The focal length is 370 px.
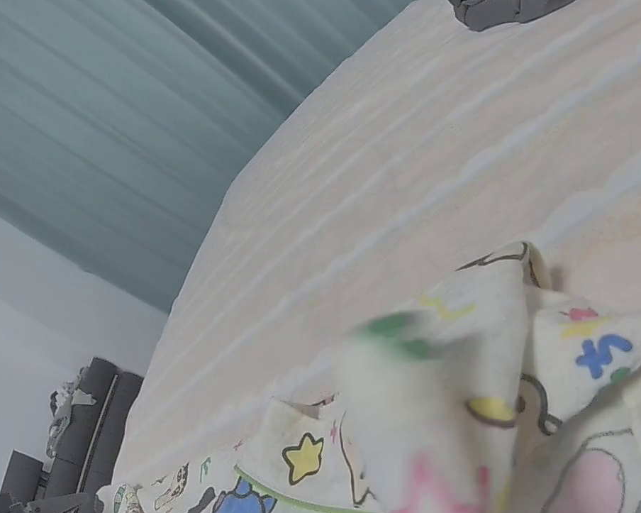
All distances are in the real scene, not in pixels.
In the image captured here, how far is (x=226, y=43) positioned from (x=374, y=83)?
1141 mm

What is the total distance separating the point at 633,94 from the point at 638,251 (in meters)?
0.091

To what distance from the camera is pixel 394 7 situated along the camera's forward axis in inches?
48.53

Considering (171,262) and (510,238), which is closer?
(510,238)

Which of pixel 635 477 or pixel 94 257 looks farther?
pixel 94 257

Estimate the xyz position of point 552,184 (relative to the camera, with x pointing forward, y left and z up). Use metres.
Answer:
(0.135, -0.094, 0.034)

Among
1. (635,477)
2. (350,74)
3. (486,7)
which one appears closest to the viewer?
(635,477)

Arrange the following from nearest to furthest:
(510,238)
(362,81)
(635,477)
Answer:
(635,477)
(510,238)
(362,81)

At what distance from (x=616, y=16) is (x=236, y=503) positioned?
348 millimetres

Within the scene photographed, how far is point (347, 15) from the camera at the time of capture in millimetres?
1281

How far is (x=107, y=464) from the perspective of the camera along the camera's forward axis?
1.634 meters

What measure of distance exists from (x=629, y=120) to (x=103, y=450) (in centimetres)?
225.2

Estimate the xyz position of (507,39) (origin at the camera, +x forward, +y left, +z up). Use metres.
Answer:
(0.269, -0.144, 0.192)

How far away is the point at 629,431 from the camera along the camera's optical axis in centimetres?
6.1

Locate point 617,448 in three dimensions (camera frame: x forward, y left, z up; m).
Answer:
(0.061, -0.070, -0.045)

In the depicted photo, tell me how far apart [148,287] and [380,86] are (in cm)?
218.7

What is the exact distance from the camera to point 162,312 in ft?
7.919

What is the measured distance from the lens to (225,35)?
1383 millimetres

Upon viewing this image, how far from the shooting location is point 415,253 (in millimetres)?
185

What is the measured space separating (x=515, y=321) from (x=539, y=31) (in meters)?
0.277

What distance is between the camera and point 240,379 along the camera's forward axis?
0.281 m

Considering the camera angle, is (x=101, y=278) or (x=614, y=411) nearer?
(x=614, y=411)

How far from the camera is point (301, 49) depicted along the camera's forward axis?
1386mm
